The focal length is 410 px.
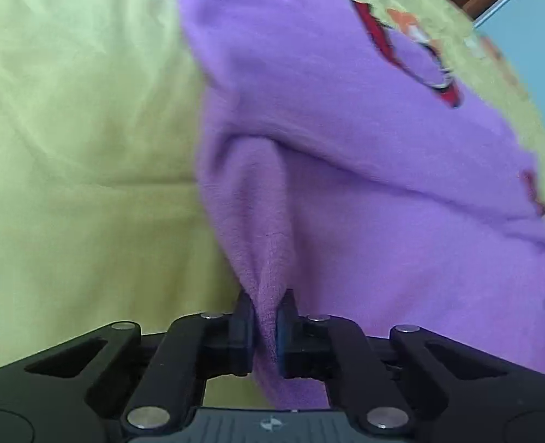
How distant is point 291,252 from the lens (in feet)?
0.54

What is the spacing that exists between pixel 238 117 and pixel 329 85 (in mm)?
90

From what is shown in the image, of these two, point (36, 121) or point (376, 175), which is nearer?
point (36, 121)

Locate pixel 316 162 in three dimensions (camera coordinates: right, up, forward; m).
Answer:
(0.023, 0.032, 0.217)

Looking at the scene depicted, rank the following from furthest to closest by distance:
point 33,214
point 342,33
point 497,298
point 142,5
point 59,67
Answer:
point 342,33 > point 497,298 > point 142,5 > point 59,67 > point 33,214

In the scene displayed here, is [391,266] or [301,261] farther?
[391,266]

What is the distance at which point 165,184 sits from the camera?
0.17 m

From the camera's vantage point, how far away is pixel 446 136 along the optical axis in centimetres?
32.7

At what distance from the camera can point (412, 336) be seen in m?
0.09

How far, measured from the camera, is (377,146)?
252mm

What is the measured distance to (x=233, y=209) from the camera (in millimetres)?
169

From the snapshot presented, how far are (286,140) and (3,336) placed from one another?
0.16 m

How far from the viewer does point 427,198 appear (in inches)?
10.51

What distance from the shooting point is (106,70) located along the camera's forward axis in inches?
6.89

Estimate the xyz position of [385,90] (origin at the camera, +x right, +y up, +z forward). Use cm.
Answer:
(8.9, 10.1, 29.7)

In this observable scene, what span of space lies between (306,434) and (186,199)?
13.0cm

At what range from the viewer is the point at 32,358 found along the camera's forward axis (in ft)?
0.24

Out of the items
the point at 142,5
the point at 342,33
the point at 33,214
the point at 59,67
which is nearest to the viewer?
the point at 33,214

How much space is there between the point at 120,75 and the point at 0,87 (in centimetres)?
6.0

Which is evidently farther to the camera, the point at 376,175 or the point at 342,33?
the point at 342,33

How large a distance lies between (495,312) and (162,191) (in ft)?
0.75

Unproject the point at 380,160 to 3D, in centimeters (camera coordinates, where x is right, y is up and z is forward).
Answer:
(6.8, 3.8, 24.7)

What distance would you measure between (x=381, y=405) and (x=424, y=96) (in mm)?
331
